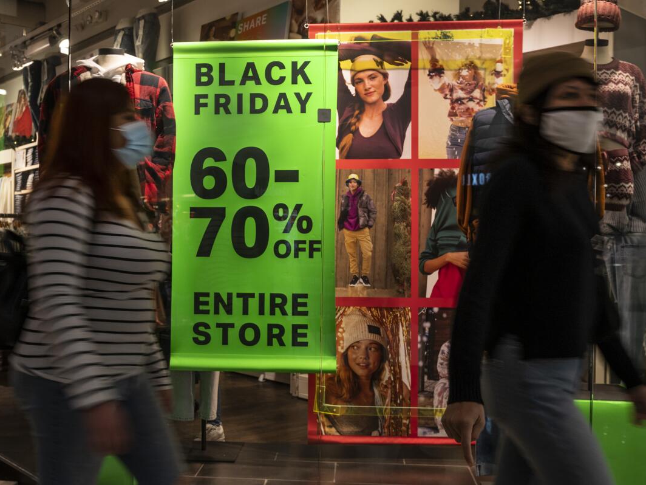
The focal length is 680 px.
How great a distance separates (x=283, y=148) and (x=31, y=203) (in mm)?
1566

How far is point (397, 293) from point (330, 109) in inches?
34.7

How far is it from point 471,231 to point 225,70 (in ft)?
4.02

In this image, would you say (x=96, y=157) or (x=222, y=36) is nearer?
(x=96, y=157)

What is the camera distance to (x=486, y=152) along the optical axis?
2.87m

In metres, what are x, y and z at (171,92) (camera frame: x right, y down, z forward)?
(-0.63, -0.63, 2.83)

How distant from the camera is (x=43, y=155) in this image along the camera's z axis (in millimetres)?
2956

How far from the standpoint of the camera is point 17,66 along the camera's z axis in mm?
3318

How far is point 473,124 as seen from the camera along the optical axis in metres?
2.91

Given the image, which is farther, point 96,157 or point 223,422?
point 223,422

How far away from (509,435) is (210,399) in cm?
191

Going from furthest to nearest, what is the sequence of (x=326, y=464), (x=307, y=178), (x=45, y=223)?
(x=326, y=464)
(x=307, y=178)
(x=45, y=223)

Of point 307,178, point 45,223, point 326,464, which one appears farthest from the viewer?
point 326,464

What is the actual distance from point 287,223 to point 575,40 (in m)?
1.33

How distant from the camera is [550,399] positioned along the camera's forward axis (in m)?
1.16

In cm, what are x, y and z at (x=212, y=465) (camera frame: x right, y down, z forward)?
(-49, 99, 302)

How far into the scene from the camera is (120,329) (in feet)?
4.39

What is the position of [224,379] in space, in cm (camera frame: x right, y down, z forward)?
(-42, 59, 291)

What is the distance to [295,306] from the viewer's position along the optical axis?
109 inches

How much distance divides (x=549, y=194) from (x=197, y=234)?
1.85m

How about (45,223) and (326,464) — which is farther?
(326,464)

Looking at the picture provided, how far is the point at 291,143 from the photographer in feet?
9.09

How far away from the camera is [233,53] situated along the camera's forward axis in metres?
2.80
